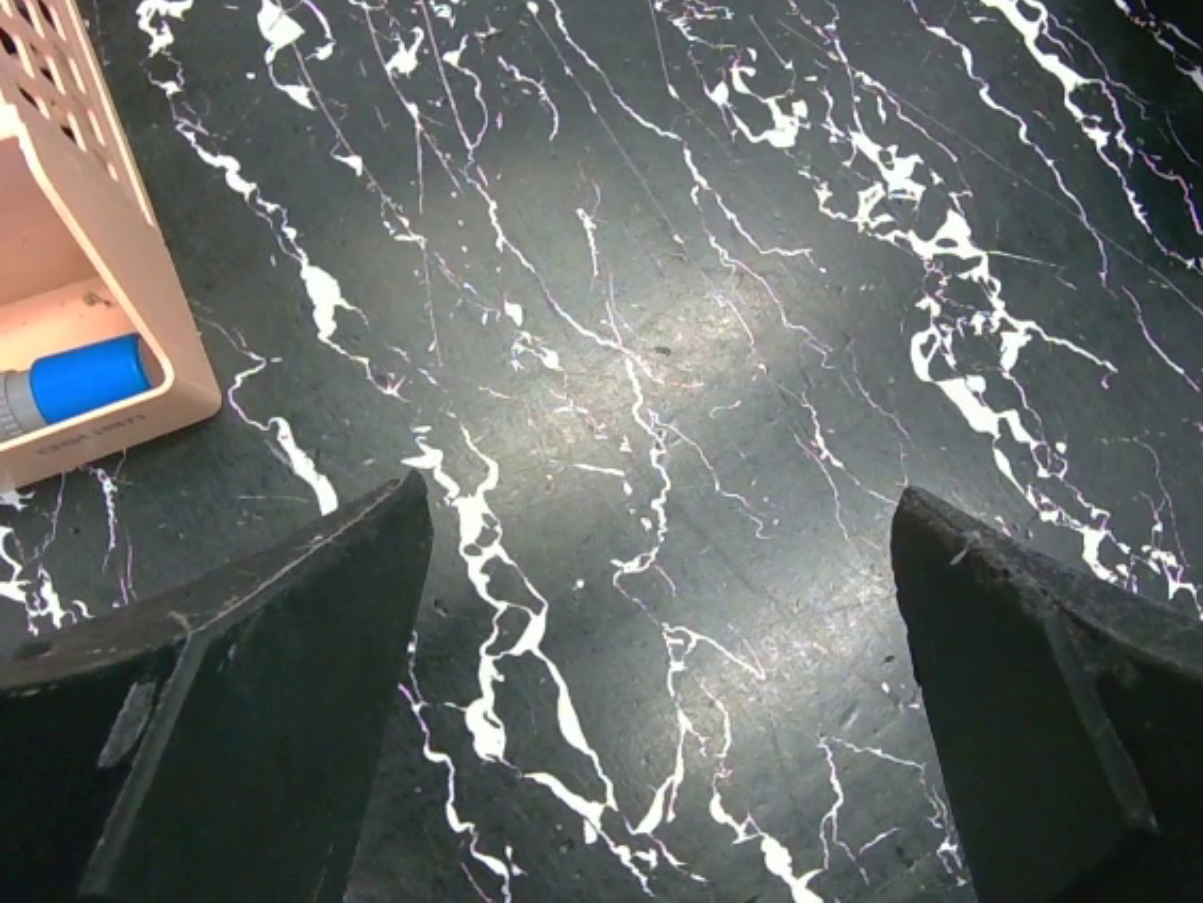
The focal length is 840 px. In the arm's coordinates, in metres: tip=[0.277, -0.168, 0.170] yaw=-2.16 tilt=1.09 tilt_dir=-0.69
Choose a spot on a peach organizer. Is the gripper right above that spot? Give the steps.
Peach organizer: pixel (54, 152)
Where the gripper would land: (582, 540)
Offset right in the picture ≈ -0.153 m
Offset up in the picture ≈ 0.099 m
Picture right, in the arm's axes = (cos(yaw), sin(yaw)) = (cos(-2.16), sin(-2.16)) = (-0.556, -0.831)
Picture up, in the arm's axes = (-sin(yaw), cos(yaw)) = (0.831, -0.556)
Move = offset right × picture right + offset up × picture up = -0.153 × (-0.556, -0.831) + 0.099 × (0.831, -0.556) = (0.167, 0.072) m
Goal = tip + move = (0.277, -0.168) + (0.167, 0.072) = (0.444, -0.096) m
Distance to move = √(0.167² + 0.072²) = 0.182 m
Lined up (within 0.02 m)? 0.182 ≥ 0.02, so no
